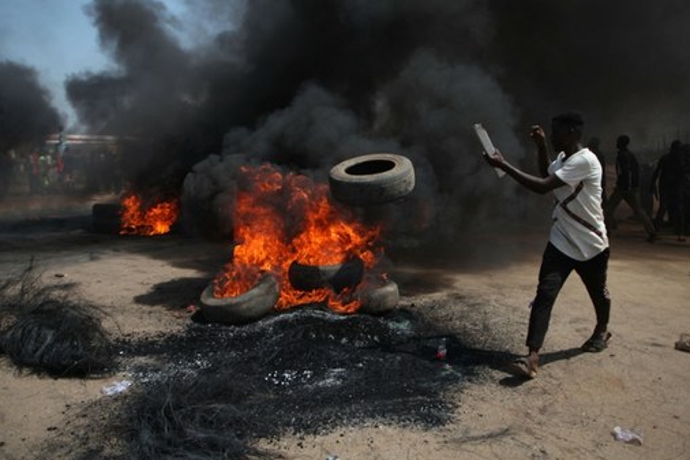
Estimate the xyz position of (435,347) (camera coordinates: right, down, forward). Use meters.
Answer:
(0.97, 1.26, 5.56)

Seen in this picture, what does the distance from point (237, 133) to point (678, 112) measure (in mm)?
26378

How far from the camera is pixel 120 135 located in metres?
20.9

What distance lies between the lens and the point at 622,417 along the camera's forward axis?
13.6 feet

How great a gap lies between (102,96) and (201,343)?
20009mm

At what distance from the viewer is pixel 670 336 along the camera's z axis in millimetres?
5778

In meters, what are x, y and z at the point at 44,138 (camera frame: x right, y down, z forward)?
(-13.20, -4.01, 22.30)

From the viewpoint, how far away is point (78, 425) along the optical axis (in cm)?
399

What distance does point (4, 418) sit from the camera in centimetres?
408

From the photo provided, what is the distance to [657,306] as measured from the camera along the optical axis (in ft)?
22.5

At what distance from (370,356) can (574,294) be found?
373cm

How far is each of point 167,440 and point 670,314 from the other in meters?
6.08

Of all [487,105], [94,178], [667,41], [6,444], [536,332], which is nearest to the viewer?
[6,444]

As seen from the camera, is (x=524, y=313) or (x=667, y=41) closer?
(x=524, y=313)

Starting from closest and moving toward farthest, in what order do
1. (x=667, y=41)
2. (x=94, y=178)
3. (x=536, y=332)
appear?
(x=536, y=332) < (x=667, y=41) < (x=94, y=178)

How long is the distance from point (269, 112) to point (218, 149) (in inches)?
76.1

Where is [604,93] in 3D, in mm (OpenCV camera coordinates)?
(9353, -4919, 18565)

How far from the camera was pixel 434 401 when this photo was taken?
4.37 meters

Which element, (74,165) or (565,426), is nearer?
(565,426)

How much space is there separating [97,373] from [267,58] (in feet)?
41.0

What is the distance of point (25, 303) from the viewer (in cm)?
594

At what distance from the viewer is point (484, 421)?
13.4ft
